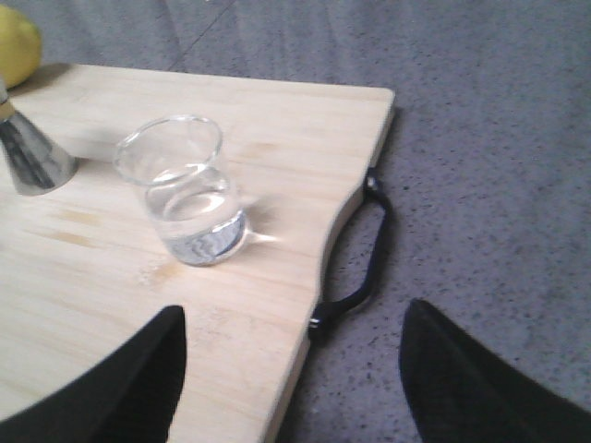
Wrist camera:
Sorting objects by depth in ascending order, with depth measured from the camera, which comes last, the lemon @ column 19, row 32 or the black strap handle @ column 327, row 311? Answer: the lemon
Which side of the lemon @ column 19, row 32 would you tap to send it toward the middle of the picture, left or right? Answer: left
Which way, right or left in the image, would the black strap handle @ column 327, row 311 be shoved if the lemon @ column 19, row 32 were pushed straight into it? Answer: right
